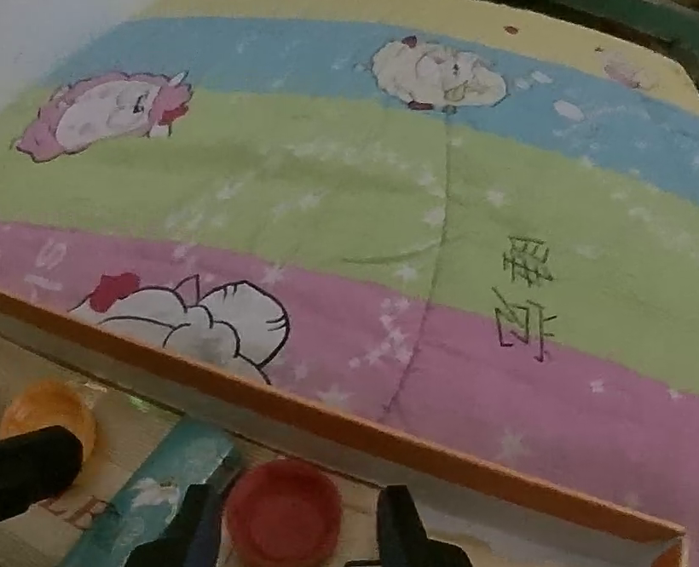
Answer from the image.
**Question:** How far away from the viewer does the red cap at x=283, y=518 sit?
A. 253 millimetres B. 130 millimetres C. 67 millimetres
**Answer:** B

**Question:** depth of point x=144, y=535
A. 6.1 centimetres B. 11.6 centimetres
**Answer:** B

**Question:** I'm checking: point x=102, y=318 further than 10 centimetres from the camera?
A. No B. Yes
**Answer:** B

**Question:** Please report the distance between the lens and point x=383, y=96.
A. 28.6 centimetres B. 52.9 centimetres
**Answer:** A

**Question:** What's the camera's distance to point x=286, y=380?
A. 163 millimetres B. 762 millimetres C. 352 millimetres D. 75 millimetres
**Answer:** A

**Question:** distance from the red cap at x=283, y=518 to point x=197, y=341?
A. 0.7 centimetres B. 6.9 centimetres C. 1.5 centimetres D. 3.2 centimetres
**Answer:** B

